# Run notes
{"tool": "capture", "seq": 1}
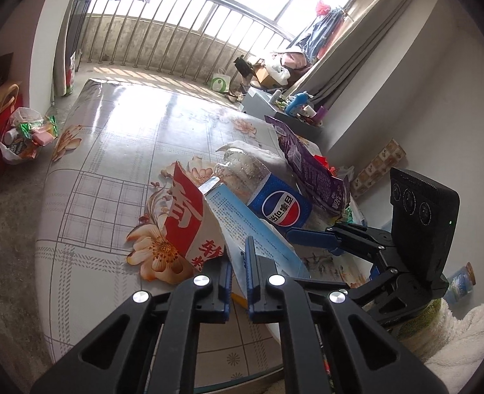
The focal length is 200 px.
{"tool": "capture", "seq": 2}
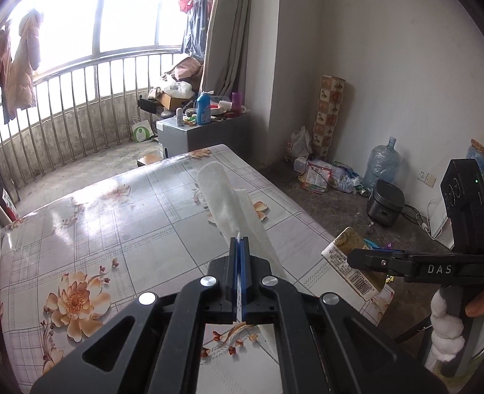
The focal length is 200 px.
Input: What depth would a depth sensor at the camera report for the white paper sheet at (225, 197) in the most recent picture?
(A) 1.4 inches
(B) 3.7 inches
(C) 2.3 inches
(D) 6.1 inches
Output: D
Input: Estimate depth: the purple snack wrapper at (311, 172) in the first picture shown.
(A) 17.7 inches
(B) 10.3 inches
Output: B
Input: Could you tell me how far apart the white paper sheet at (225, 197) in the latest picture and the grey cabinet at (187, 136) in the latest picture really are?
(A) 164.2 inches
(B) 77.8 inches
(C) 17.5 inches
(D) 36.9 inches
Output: D
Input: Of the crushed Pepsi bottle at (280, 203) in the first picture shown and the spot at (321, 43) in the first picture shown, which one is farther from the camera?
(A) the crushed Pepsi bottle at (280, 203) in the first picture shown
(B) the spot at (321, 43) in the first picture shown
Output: B
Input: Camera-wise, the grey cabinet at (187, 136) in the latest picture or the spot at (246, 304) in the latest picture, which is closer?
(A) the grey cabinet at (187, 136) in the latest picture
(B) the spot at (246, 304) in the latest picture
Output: B
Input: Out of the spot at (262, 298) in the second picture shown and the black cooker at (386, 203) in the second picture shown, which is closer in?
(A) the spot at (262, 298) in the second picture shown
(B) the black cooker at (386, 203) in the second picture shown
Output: A
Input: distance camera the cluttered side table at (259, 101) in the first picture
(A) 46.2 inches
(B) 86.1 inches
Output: A
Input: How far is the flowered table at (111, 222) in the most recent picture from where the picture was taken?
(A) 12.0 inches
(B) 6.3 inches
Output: A
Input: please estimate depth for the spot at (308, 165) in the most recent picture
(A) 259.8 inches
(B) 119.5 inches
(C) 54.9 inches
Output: C
